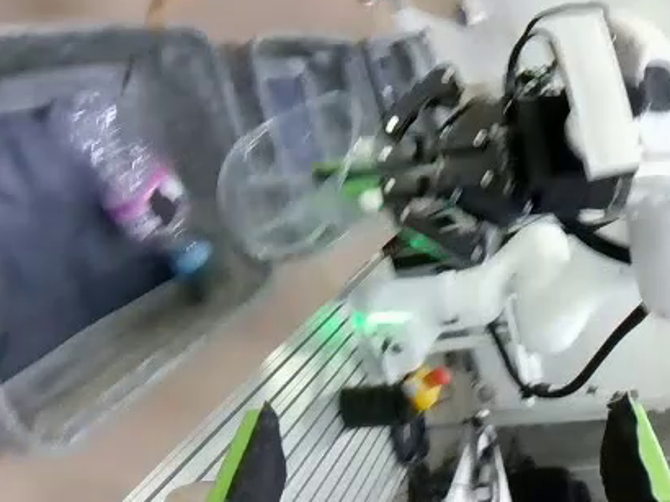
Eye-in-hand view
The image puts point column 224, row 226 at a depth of 503 mm.
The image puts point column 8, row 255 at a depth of 351 mm.
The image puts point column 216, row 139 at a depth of 474 mm.
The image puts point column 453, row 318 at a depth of 1068 mm.
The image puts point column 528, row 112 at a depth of 304 mm.
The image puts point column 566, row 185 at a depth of 314 mm.
